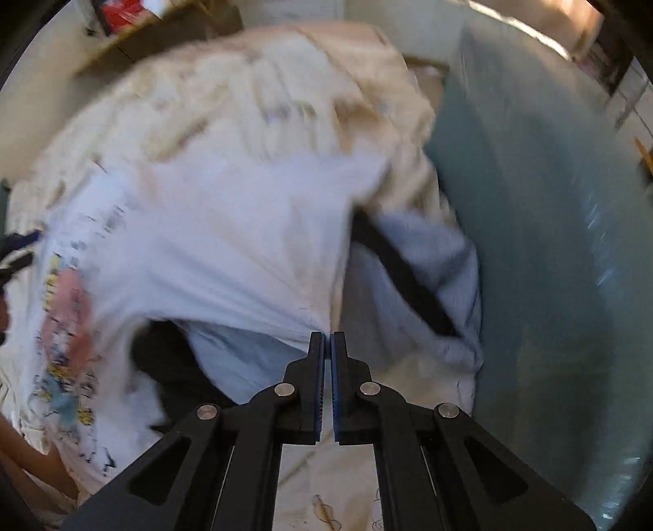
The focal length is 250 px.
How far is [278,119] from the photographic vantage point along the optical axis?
323 mm

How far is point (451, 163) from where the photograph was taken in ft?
0.703

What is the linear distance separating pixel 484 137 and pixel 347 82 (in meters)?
0.242

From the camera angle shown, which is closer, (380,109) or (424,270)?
(424,270)

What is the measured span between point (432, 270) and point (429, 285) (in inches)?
0.50

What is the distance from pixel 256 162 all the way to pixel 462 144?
23.9 centimetres

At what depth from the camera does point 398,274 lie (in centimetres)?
18.8

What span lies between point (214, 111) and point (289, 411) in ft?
1.529

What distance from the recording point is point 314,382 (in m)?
0.083

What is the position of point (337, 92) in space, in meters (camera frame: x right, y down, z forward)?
(0.018, -0.246, 0.280)

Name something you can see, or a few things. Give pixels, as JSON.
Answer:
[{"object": "white T-shirt", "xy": [229, 236]}]

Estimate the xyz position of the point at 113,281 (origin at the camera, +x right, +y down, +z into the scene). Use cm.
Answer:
(-27.2, 1.2, 24.0)

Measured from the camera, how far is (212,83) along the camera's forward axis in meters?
0.378

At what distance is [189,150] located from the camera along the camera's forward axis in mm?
326

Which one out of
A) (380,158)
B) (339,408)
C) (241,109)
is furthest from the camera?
(241,109)

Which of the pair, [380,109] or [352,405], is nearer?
[352,405]

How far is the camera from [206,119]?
13.53 inches

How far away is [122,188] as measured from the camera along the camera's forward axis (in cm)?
31.6
